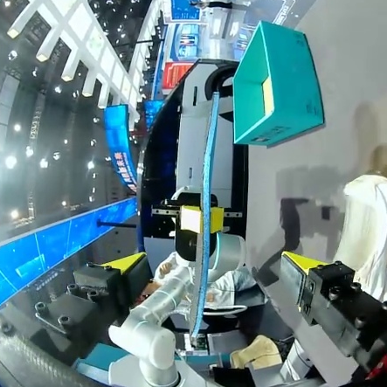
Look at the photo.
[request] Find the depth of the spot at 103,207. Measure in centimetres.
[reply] 652.9
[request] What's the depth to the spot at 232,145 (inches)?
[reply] 103.5
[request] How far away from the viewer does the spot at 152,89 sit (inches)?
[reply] 248.1
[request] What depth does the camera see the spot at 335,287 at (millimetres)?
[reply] 56
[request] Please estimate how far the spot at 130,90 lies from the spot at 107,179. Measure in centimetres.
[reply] 365.7
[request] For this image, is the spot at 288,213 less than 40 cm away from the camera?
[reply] no
